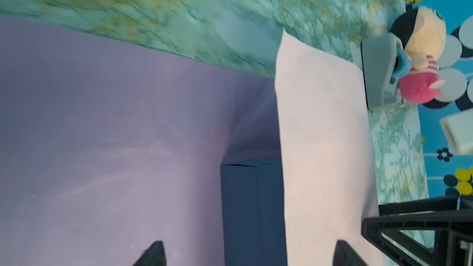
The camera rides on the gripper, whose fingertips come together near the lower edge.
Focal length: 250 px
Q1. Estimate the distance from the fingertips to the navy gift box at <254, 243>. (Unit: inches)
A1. About 3.8 inches from the navy gift box at <254, 243>.

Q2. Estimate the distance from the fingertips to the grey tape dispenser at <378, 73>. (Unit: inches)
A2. About 15.6 inches from the grey tape dispenser at <378, 73>.

